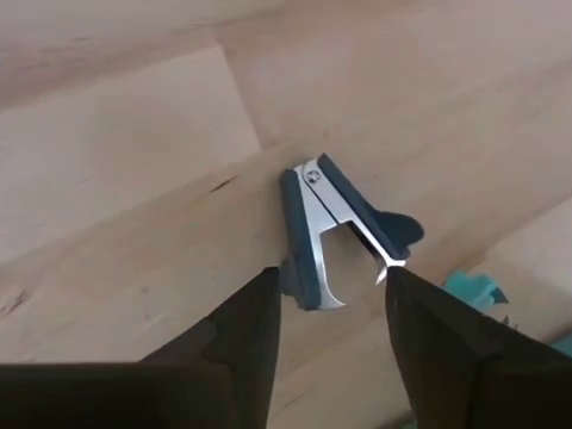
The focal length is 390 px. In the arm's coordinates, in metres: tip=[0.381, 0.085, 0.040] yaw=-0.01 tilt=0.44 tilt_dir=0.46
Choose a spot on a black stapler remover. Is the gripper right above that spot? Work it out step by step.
Black stapler remover: at (325, 204)
Spot straight below the gripper: (295, 255)
Gap right in the image: about 0.013 m
Gap up in the image: about 0.018 m
Image right, in the arm's axes = (cos(yaw), sin(yaw)) = (cos(-0.01), sin(-0.01)) = (1.000, -0.010)
Image up, in the arm's axes = (-sin(yaw), cos(yaw)) = (0.010, 1.000)
Move = gap right * image right + gap up * image up = 0.013 * (1.000, -0.010) + 0.018 * (0.010, 1.000) = (0.013, 0.018) m
Goal = tip + move = (0.381, 0.085) + (0.013, 0.018) = (0.394, 0.103) m
Length of the move = sqrt(0.013^2 + 0.018^2) = 0.022 m
Lined up (within 0.02 m)? 0.022 >= 0.02, so no
